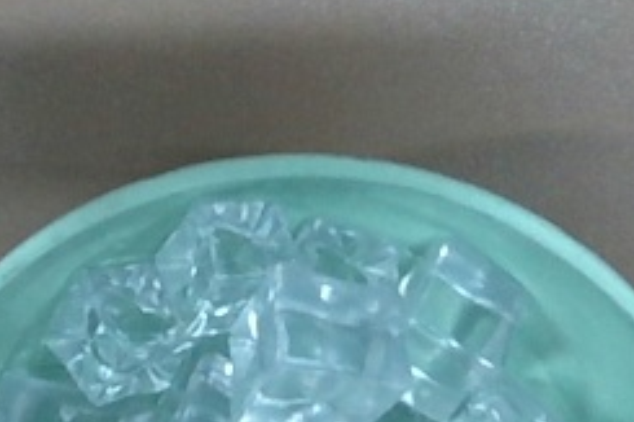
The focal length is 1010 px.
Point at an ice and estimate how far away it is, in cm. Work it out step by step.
Position in the image: (117, 335)
Edges: (61, 359), (169, 308)
Apparent size = sqrt((169 - 61)^2 + (359 - 308)^2) = 119 px
Physical size: about 2.0 cm
Depth = focal length * physical size / apparent size = 1010 * 2.0 / 119 = 17.0 cm
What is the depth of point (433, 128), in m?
0.193
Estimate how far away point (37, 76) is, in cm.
19.2
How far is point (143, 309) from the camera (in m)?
0.171
